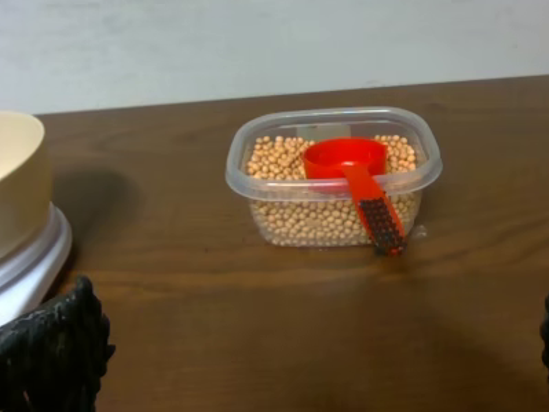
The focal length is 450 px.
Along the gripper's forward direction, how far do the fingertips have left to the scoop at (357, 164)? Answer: Approx. 8.4 inches.
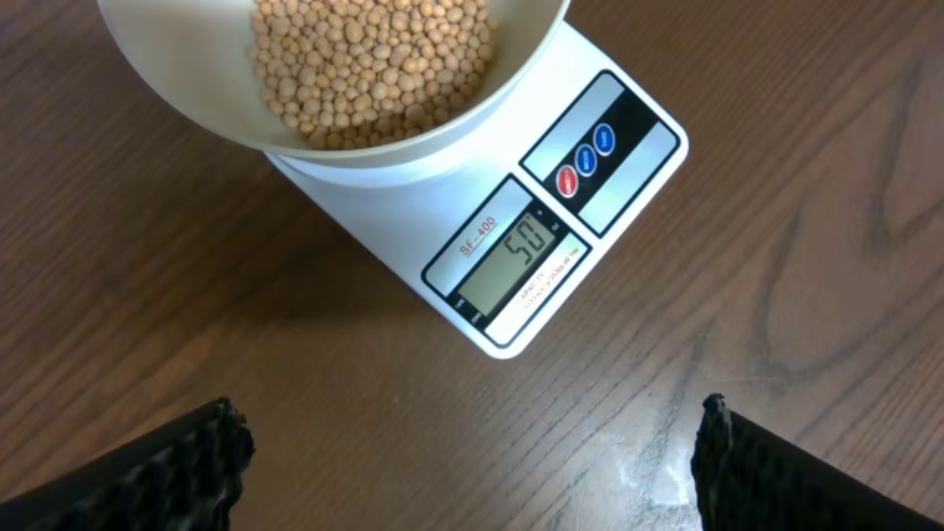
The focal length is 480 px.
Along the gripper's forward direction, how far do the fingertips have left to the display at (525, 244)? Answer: Approx. 5.8 inches.
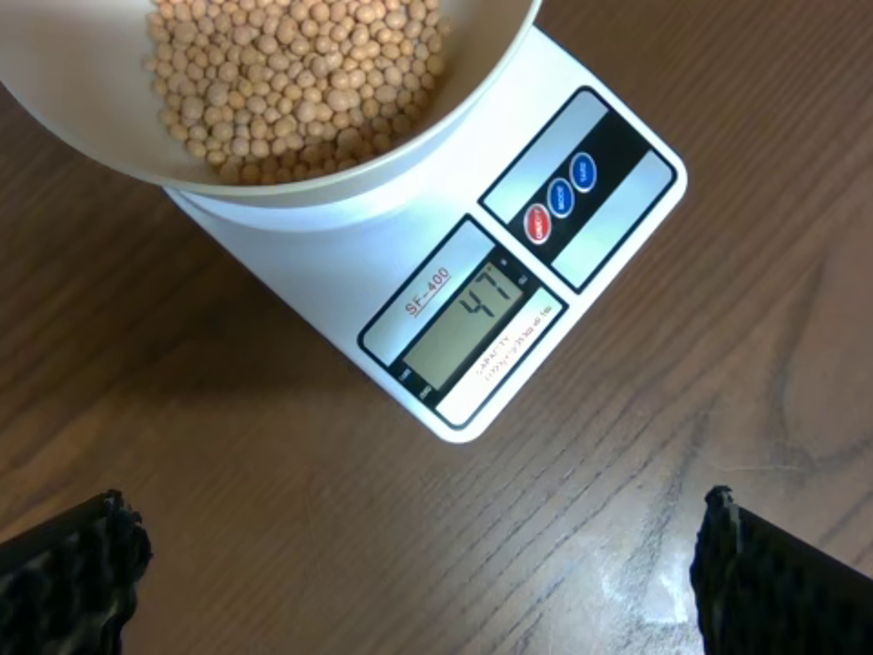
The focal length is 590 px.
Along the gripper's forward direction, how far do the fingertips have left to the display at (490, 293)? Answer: Approx. 5.9 inches.
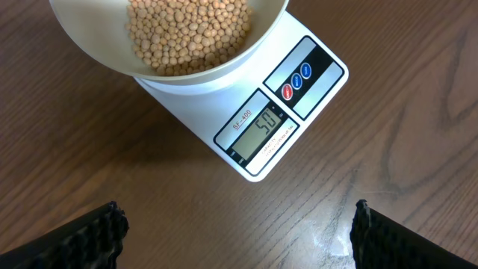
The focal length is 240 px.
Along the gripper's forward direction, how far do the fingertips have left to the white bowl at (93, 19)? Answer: Approx. 5.6 inches.
